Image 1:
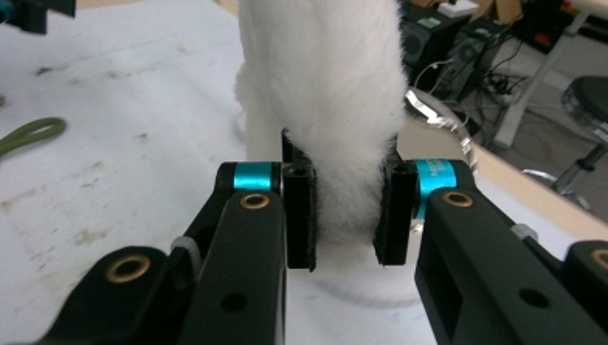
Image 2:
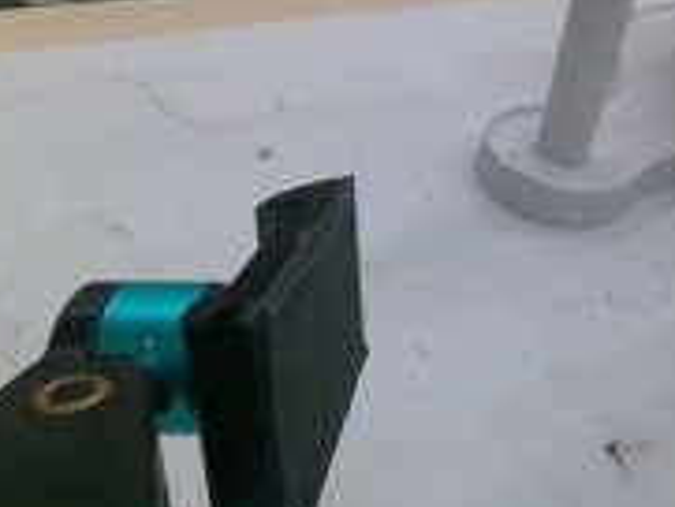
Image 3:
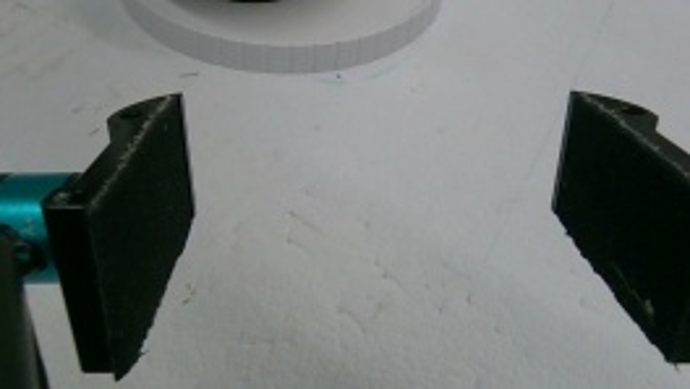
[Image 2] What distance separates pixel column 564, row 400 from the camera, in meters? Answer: about 0.21 metres
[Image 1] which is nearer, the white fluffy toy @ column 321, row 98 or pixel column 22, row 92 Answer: the white fluffy toy @ column 321, row 98
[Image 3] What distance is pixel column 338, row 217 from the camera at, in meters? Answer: about 0.20 metres
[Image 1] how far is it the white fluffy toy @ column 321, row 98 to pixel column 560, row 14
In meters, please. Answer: about 2.86 metres
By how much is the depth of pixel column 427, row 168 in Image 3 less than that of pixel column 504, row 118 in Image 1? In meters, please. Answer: 1.30 metres
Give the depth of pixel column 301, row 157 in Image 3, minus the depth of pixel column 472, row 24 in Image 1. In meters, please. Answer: -1.32 metres
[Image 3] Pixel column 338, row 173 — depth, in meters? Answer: about 0.21 metres
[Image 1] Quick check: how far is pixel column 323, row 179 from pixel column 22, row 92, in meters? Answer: about 0.41 metres
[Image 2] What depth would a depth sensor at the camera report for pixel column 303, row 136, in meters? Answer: about 0.30 metres
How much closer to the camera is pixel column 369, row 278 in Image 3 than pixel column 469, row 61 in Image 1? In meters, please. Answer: 1.33 metres
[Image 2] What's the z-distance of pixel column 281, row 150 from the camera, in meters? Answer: about 0.29 metres
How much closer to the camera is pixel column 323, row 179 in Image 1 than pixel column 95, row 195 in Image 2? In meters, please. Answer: 0.17 metres
